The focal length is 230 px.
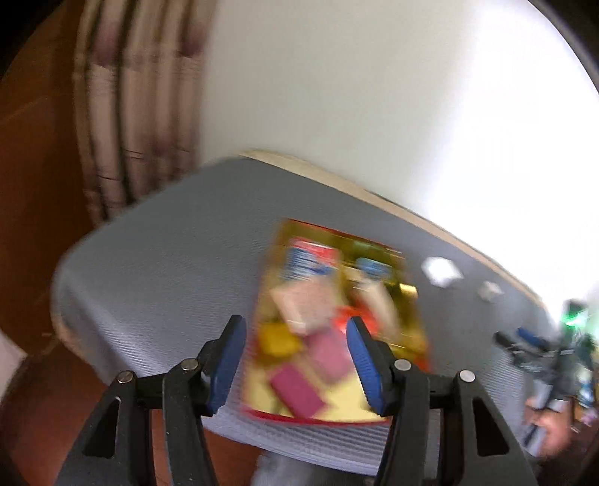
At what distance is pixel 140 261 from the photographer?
250 mm

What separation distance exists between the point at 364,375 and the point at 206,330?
17.9 cm

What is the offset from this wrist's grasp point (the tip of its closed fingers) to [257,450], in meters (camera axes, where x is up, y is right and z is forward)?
(-0.128, -0.033, 0.010)

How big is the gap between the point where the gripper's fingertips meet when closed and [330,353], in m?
0.097

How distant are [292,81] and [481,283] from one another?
0.670m

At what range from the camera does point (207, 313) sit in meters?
0.227

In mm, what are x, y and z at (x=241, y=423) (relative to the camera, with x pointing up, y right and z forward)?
(-142, -47, 154)

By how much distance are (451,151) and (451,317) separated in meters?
0.397

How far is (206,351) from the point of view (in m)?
0.082

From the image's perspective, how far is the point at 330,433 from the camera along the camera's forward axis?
0.523ft

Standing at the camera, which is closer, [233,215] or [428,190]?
[233,215]

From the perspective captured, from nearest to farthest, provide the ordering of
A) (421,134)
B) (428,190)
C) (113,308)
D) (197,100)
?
(113,308), (421,134), (428,190), (197,100)

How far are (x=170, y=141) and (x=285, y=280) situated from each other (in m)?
0.680

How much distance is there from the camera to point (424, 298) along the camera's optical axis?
31.4 cm

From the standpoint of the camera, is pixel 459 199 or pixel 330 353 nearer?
pixel 330 353

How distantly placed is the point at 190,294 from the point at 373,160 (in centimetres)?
52.0

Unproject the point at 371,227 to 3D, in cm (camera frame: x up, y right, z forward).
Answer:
(5.3, 14.0, 41.8)

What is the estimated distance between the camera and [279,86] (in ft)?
1.648

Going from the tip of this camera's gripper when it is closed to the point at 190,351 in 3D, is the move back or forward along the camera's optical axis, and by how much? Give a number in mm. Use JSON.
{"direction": "forward", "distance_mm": 60}

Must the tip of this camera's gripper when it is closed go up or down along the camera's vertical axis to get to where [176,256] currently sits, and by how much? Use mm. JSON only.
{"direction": "up", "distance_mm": 34}

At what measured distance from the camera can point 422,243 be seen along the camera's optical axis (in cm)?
42.5

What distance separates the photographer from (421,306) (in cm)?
30.0

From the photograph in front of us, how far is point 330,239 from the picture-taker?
30.5 centimetres

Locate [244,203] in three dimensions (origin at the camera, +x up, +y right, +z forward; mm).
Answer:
(91, -92, 389)

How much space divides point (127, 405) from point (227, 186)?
0.423 meters

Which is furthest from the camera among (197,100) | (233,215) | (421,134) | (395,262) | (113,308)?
(197,100)

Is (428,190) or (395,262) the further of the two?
(428,190)
